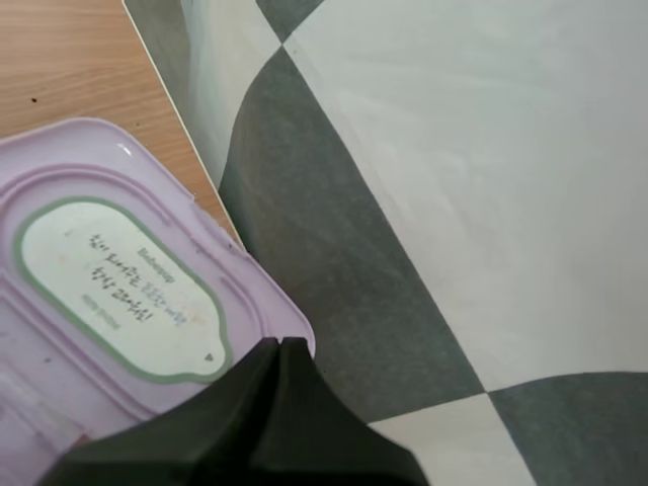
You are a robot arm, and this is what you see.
How far off is point (x=142, y=80) from whoever took this picture?
Answer:
0.204 metres
Is it point (x=477, y=394) or point (x=496, y=129) that's closer to the camera?
Answer:
Point (x=496, y=129)
how far is it point (x=496, y=129) to point (x=477, y=394)
Answer:
0.095 metres
Can you tell me whether point (x=418, y=229) or point (x=527, y=253) is closer to the camera?
Answer:
Point (x=527, y=253)
How far does point (x=417, y=438) lie from the point of view of this shot?
Answer:
0.166 metres
What's the distance to point (x=512, y=271) from the camera position?
Answer:
0.123 metres
Point (x=512, y=271) and point (x=142, y=80): distance?
Answer:
0.200 metres
What's the 3D distance point (x=418, y=229) to point (x=527, y=253)?
Answer:
0.037 metres
